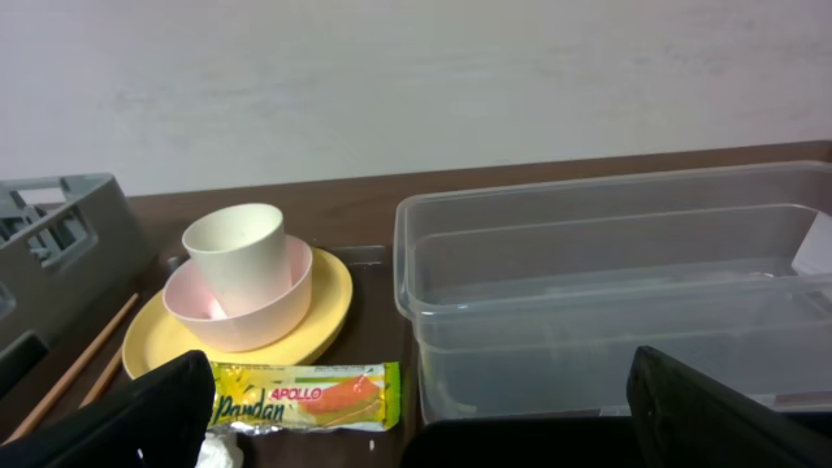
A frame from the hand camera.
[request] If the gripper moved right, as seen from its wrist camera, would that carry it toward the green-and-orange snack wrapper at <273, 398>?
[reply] No.
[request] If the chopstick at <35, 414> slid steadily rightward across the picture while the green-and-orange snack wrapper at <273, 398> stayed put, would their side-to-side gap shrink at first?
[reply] Yes.
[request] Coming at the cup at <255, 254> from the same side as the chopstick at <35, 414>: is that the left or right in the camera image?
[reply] Left.
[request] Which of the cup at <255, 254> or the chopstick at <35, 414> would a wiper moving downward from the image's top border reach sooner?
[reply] The cup.
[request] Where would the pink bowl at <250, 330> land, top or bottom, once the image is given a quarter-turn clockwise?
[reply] Top.
